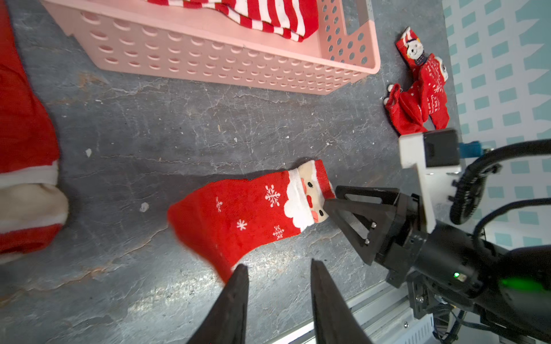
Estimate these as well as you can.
**To grab the snowflake sock seen at (236, 215), do I steer left or right?
A. left
B. right**
A

**if the hand moves 0.04 m straight ahead, does it still fall short of the snowflake sock seen at (236, 215)
A. No
B. Yes**
B

